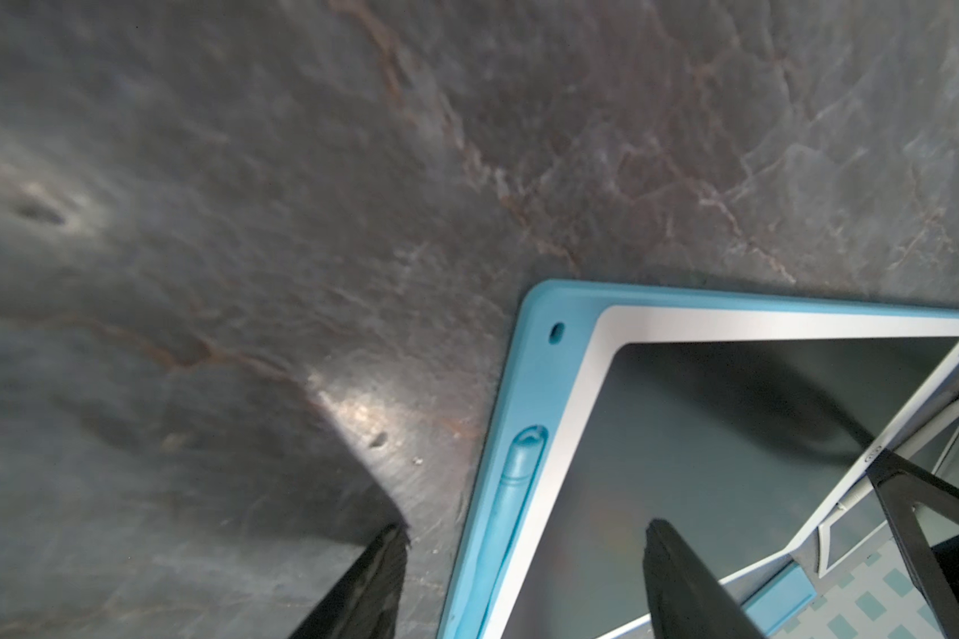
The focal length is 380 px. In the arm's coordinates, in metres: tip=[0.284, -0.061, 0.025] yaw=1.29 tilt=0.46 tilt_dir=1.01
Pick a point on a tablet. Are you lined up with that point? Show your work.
Tablet: pixel (708, 410)
Going straight down, the gripper lands at: (505, 514)
Error right in the image ≈ 0.068 m
Error up in the image ≈ 0.009 m
Image right, in the arm's axes = (cos(yaw), sin(yaw)) = (cos(1.29), sin(1.29)) = (0.277, 0.961)
Image up, in the arm's axes = (-sin(yaw), cos(yaw)) = (-0.961, 0.277)
Move = error right × image right + error up × image up = 0.068 × (0.277, 0.961) + 0.009 × (-0.961, 0.277) = (0.010, 0.068) m
Target = tip + move = (0.284, -0.061) + (0.010, 0.068) = (0.294, 0.007) m
Distance to move = √(0.010² + 0.068²) = 0.069 m
Lined up (within 0.02 m)? 0.069 ≥ 0.02, so no
